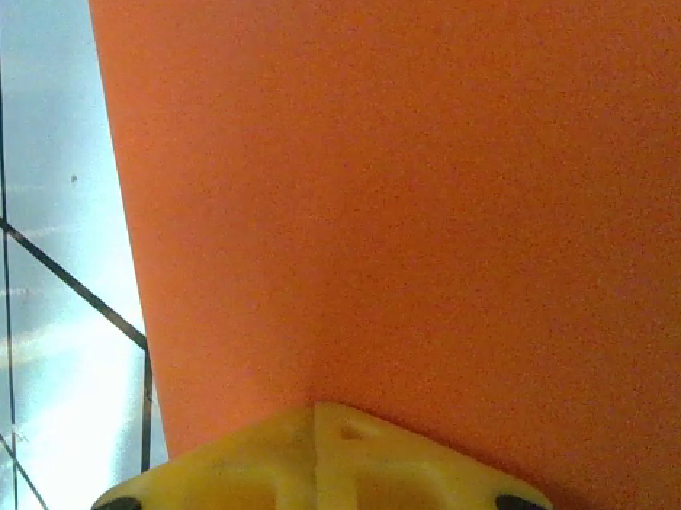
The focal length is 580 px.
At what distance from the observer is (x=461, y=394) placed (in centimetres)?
7.5

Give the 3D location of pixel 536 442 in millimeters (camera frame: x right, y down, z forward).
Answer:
(23, 22, 69)

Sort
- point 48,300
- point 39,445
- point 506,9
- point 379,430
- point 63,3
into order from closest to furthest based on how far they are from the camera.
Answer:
point 506,9
point 379,430
point 63,3
point 48,300
point 39,445

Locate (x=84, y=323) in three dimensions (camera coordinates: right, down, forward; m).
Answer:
(-0.073, 0.019, 0.159)

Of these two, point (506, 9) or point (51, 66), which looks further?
point (51, 66)

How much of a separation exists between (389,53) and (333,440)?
51 millimetres

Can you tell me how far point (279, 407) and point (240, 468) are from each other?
0.088 feet

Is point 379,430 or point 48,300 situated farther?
point 48,300

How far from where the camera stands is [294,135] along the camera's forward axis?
3.14 inches

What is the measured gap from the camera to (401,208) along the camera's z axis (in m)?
0.073

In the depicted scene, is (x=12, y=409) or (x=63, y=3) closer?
(x=63, y=3)

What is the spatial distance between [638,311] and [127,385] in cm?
12.5

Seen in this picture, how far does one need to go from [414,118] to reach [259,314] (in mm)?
44

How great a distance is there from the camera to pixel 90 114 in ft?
0.452

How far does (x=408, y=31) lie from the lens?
6.6 cm

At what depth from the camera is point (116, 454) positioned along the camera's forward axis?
158mm

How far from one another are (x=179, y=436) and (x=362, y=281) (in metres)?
0.067

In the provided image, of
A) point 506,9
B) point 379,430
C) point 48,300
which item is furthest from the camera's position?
point 48,300

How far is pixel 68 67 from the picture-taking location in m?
0.142

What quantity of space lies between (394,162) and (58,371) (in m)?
0.153

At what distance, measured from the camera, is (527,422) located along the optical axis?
0.069 m

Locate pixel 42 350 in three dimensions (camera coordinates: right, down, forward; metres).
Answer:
(-0.100, 0.032, 0.187)

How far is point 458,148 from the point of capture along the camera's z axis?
0.066m
